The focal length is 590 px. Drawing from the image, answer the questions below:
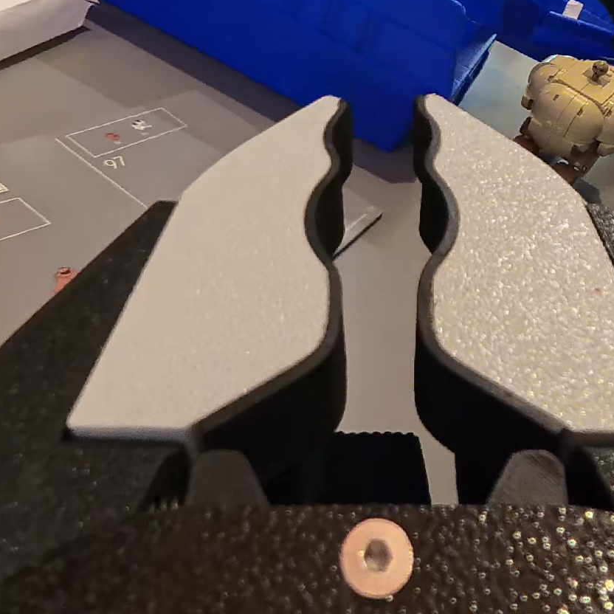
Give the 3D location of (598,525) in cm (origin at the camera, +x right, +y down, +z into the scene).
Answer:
(2.6, 1.8, 5.5)

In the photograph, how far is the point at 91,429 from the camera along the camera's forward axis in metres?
0.07

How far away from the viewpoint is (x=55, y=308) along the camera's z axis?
8.3cm

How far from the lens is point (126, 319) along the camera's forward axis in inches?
3.18

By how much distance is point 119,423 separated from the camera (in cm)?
7.1

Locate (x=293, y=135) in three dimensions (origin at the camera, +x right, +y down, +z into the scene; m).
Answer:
(-0.002, -0.032, 0.108)

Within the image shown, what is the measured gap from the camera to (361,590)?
2.27 inches

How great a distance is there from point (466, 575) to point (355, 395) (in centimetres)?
16.8

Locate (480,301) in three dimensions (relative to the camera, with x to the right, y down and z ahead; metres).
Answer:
(0.023, -0.001, 0.077)

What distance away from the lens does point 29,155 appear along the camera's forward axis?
0.25 meters

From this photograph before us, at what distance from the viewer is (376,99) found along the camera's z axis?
324mm

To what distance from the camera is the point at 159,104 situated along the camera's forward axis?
0.993 feet

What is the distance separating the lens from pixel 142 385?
0.07m
